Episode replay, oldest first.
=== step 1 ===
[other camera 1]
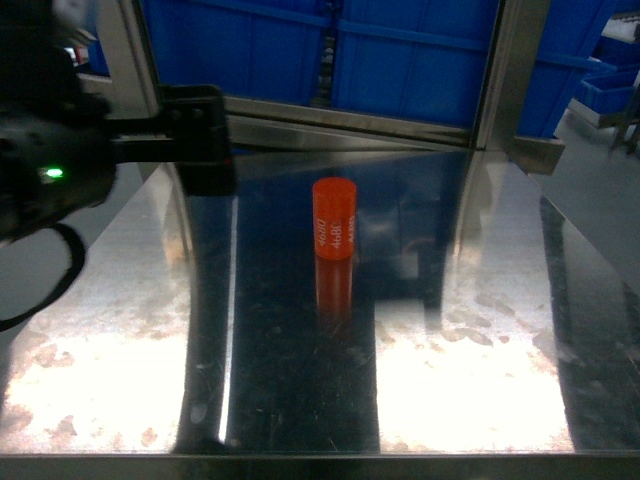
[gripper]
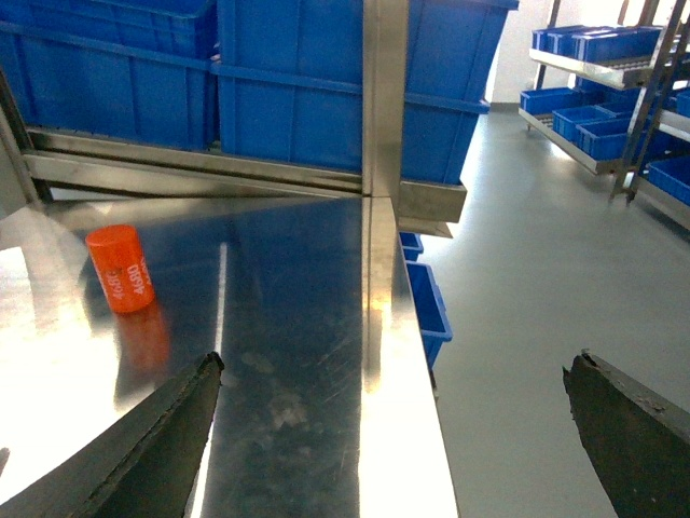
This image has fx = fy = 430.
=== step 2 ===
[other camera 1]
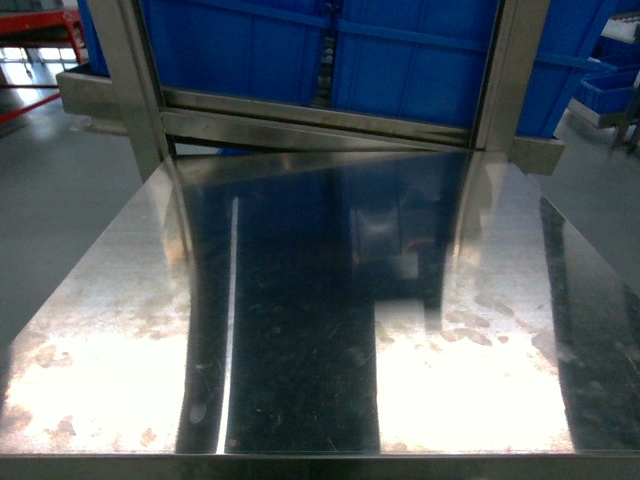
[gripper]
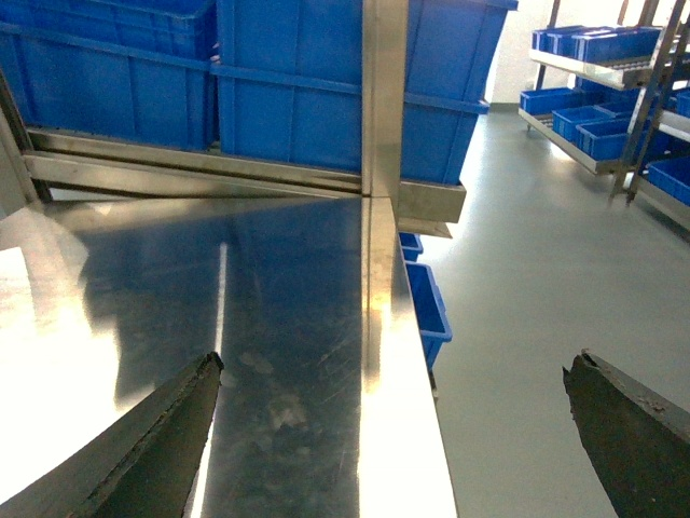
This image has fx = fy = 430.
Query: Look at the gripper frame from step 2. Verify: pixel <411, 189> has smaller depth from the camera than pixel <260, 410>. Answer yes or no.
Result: no
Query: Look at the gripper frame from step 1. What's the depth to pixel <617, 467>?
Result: 8.2 cm
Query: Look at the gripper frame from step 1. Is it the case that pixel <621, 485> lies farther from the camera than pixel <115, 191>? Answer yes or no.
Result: no
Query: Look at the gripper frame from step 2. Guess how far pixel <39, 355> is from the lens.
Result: 40.8 cm
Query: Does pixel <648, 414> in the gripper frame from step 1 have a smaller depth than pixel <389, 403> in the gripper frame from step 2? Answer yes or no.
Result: yes
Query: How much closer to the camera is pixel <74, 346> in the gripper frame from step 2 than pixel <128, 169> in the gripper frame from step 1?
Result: 32.1 cm
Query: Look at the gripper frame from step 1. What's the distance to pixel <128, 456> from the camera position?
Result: 7.1 cm
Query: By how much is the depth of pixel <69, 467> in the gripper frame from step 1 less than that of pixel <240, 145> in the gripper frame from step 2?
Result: 72.6 cm
